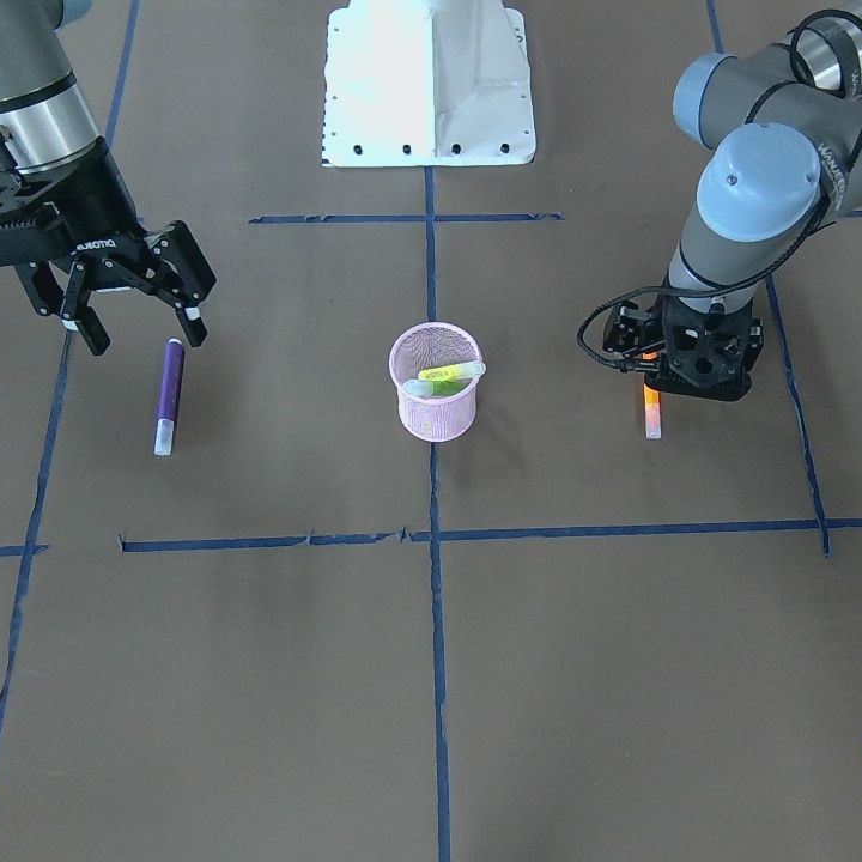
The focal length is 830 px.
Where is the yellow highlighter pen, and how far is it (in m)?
(442, 372), 0.841 m
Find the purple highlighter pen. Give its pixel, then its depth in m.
(171, 381), 0.881 m
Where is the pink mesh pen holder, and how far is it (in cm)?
(420, 347), 85.7 cm
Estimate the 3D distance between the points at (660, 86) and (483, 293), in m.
0.409
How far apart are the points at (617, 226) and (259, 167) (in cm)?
44.5
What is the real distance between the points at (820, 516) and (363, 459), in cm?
48.1
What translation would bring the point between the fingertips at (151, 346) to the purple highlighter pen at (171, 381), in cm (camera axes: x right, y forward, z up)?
-4.9, 17.1, -1.8
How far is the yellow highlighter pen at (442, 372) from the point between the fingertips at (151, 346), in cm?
27.5
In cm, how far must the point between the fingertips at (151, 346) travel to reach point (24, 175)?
17.9
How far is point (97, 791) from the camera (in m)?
0.727
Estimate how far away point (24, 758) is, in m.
0.737
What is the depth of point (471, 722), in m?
0.764
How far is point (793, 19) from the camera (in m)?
1.159
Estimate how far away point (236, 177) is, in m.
1.009
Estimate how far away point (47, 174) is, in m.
0.569
